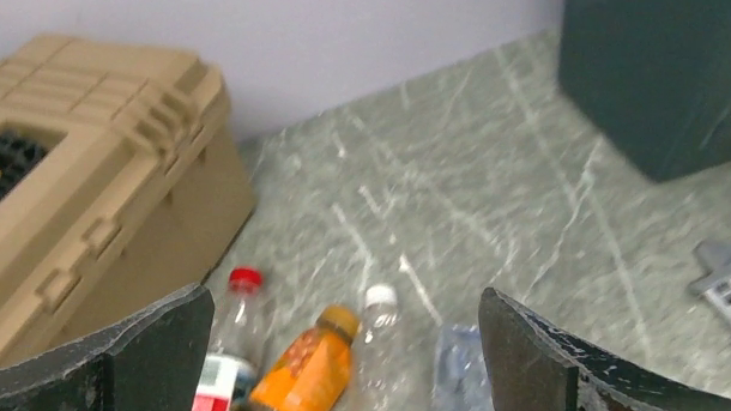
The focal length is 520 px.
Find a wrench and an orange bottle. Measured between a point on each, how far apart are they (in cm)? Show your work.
Wrench: pixel (728, 286), depth ≈ 46.2 cm
Orange bottle: pixel (294, 397), depth ≈ 41.4 cm
Difference in the image plane ≈ 39.3 cm
Depth difference = 46.2 - 41.4 = 4.8 cm
Distance = √(difference in the image plane² + depth difference²) = √(39.3² + 4.8²) = 39.6 cm
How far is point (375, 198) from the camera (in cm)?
60.9
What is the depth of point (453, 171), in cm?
61.5
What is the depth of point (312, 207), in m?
0.615
